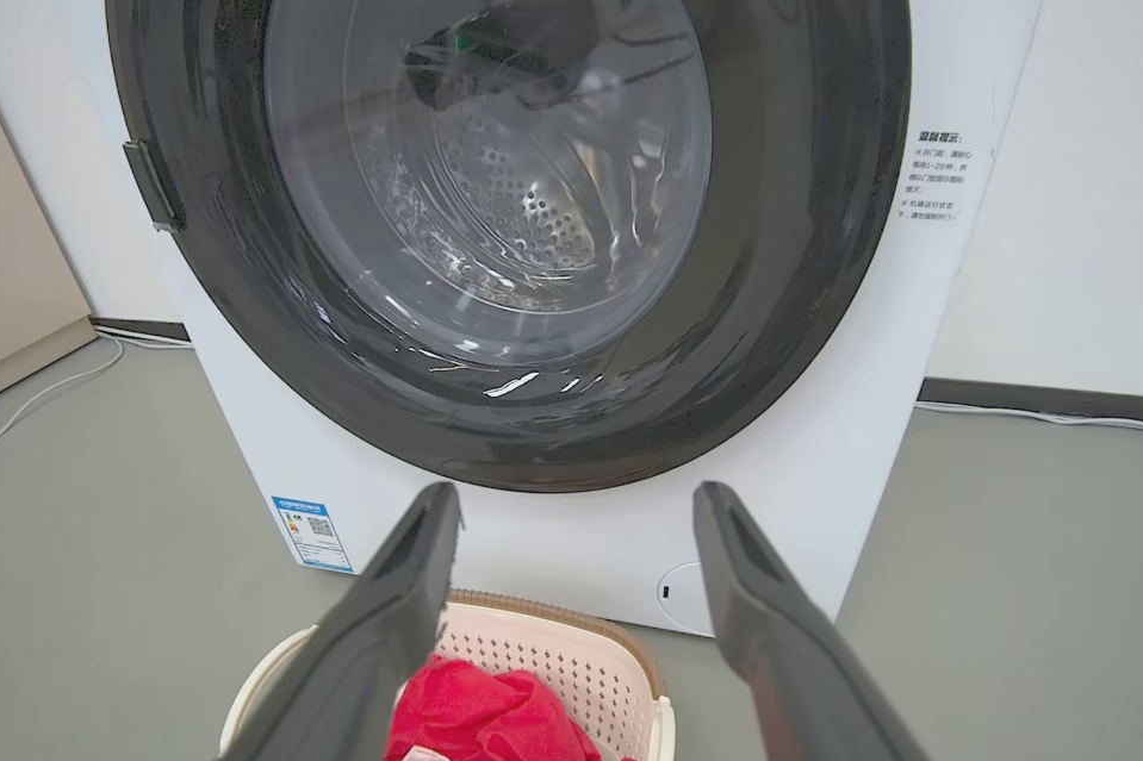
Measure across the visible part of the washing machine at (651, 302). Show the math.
Actual size ≈ 63.2 cm
Opposite edges: (178, 302), (945, 302)
Size in the image = 945 - 178 = 767 px
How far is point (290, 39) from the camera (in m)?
0.389
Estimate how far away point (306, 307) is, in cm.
49.5
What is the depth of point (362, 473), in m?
0.629
